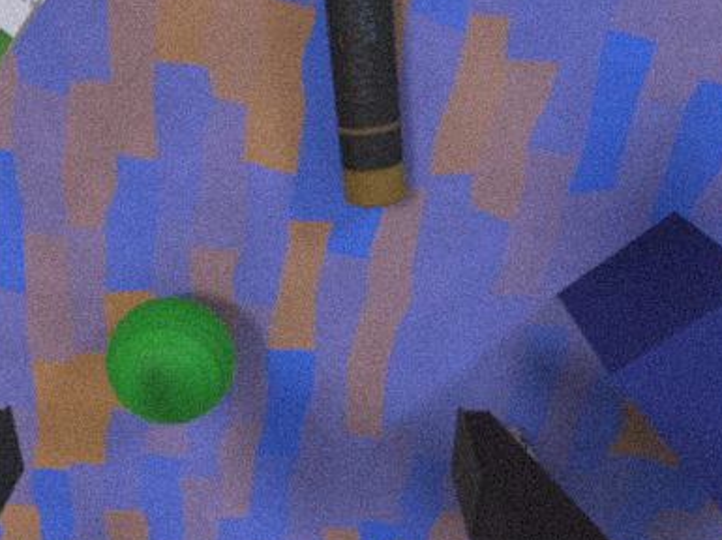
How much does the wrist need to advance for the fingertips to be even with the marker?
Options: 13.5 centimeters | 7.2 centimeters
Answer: 7.2 centimeters
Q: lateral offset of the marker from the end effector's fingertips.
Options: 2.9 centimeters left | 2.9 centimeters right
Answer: 2.9 centimeters right
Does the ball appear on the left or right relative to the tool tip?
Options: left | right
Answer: left
